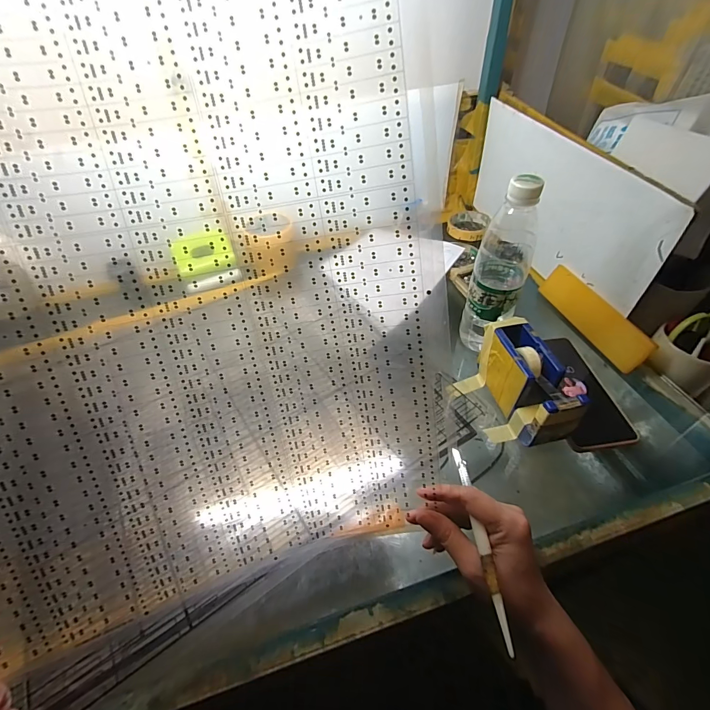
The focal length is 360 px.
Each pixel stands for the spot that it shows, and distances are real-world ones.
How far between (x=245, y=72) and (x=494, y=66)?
0.616 meters

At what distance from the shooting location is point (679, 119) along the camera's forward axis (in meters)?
0.460

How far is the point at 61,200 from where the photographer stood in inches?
8.55

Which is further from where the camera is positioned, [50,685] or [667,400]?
[667,400]

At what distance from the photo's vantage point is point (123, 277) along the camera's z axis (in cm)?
23.3

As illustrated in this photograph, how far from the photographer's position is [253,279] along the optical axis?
249 millimetres

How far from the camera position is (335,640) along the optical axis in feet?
1.015

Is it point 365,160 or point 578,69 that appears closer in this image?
point 365,160

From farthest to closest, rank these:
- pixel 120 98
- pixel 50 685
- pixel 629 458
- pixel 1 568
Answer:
pixel 629 458 → pixel 50 685 → pixel 1 568 → pixel 120 98

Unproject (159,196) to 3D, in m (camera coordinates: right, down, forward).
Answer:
(-0.123, -0.100, 0.228)

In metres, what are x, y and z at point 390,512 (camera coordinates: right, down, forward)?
(0.032, 0.139, 0.320)

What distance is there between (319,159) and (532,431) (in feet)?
1.107

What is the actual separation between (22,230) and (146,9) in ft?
0.468

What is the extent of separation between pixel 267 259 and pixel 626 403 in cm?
57.8

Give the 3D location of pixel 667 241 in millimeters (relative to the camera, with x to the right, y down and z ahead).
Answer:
(357, -129, 413)

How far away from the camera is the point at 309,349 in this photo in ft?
0.879

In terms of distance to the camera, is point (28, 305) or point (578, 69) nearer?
point (28, 305)

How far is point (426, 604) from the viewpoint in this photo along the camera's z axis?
32.4 centimetres

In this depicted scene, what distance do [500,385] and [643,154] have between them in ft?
1.244

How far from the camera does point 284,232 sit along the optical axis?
0.239 m

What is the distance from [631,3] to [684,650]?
1.145m

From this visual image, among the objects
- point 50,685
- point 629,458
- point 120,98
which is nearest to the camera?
point 120,98

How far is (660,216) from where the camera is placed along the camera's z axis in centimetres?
41.4
